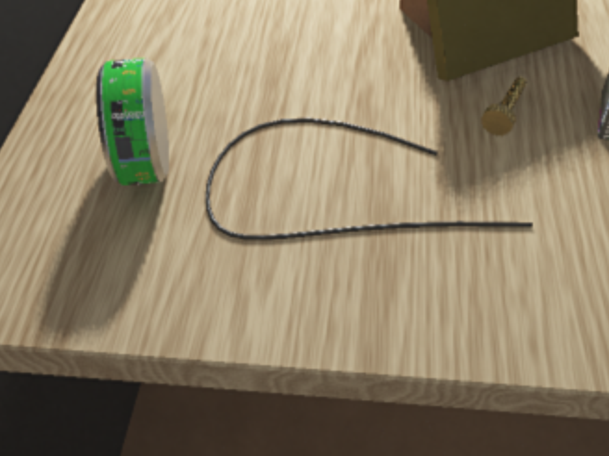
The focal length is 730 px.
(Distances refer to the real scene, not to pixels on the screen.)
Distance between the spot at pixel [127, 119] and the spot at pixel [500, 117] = 0.268m
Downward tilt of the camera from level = 48 deg
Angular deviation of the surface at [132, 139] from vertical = 24 deg
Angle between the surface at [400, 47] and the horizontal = 0 deg
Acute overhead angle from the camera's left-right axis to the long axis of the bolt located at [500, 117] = 61 deg
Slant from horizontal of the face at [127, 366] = 88 deg
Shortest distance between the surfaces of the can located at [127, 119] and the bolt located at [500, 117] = 0.234m
